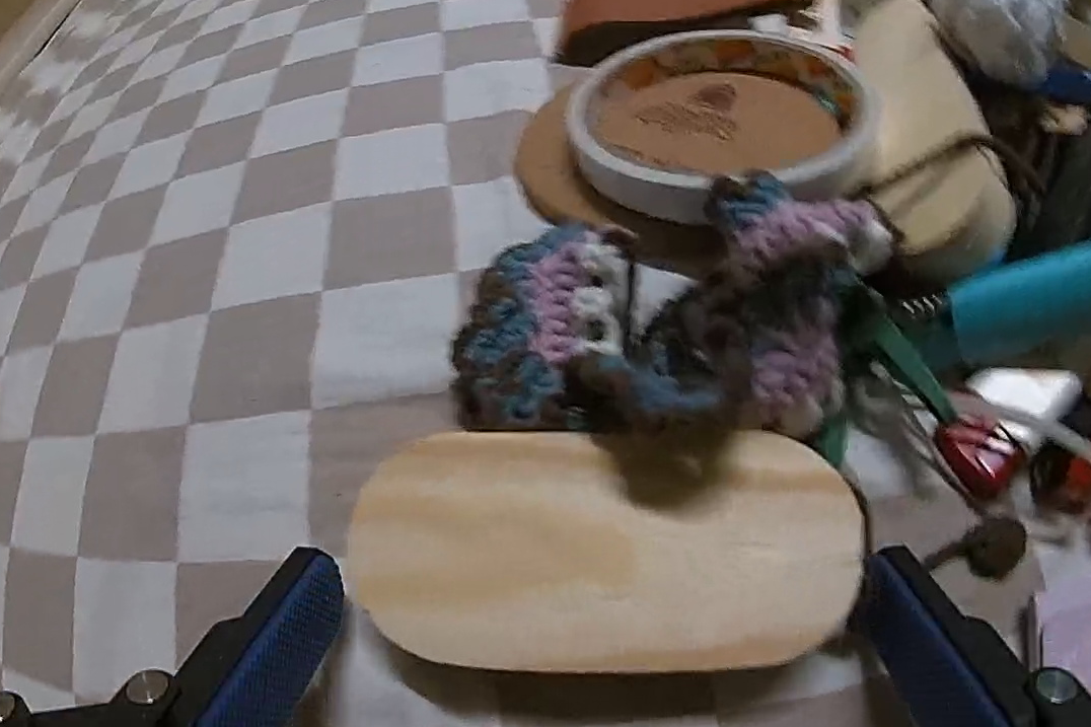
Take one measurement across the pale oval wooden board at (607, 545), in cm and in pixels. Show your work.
Real size ~ 3.8 cm
Endpoints: (607, 437), (608, 674)
Apparent size = sqrt((608 - 607)**2 + (674 - 437)**2) = 237 px
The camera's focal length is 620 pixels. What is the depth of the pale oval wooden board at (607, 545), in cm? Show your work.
Distance = focal length * real size / apparent size = 620 * 3.8 / 237 = 9.9 cm
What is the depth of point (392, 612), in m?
0.09
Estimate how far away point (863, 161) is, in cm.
13.4
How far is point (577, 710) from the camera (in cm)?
10.2
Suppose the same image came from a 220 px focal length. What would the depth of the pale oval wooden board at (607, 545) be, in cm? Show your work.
Distance = focal length * real size / apparent size = 220 * 3.8 / 237 = 3.5 cm
